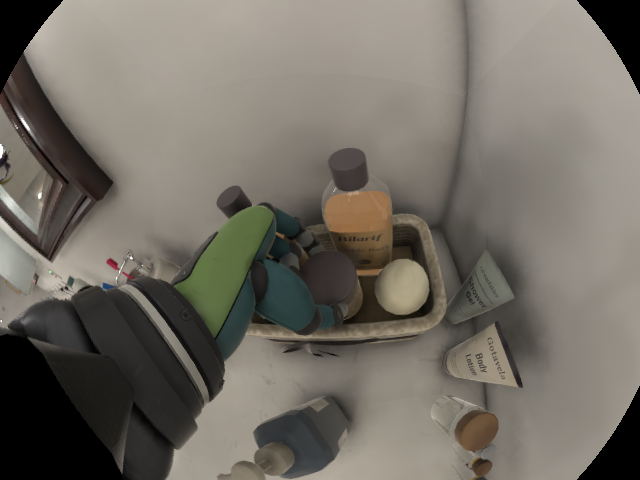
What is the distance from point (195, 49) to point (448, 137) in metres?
0.262

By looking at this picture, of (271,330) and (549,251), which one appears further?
(271,330)

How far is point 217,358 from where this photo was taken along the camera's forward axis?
6.2cm

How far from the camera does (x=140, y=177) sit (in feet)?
0.649

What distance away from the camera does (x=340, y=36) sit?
11.0 centimetres

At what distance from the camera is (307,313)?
0.112 meters

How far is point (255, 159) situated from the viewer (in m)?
0.207

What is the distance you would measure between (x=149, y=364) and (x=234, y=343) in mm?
41

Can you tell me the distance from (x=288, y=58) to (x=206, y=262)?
0.162 m

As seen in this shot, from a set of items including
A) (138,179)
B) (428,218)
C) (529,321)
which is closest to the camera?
(529,321)

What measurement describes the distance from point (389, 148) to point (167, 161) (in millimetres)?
251

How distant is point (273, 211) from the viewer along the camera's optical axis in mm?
140

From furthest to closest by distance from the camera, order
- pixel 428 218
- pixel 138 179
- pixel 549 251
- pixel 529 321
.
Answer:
pixel 428 218 > pixel 138 179 > pixel 529 321 > pixel 549 251

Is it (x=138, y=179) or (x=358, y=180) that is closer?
(x=358, y=180)

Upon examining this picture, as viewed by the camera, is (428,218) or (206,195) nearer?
(206,195)

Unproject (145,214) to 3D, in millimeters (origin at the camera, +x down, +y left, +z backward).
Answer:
(-40, 277, -254)

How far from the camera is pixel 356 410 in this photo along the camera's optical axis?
21.3cm

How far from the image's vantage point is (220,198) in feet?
0.565

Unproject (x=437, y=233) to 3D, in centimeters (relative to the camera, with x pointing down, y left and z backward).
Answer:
(-1.1, -19.9, -32.0)

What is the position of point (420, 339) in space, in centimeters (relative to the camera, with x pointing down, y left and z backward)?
(13.5, -13.7, -24.4)

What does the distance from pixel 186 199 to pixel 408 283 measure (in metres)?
0.281

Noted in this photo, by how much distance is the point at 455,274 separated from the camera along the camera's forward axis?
27.5 centimetres

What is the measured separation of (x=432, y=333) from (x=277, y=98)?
0.329 meters
